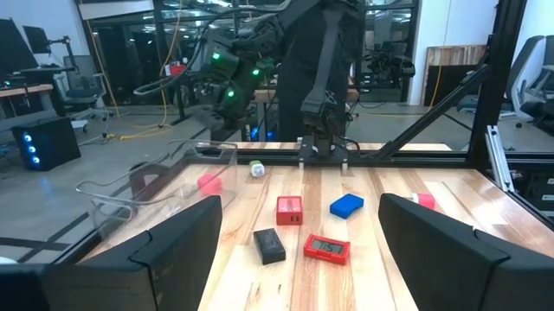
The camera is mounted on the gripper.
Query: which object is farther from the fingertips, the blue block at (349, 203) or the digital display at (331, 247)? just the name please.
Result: The blue block.
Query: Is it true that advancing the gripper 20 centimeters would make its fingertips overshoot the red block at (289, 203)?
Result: No.
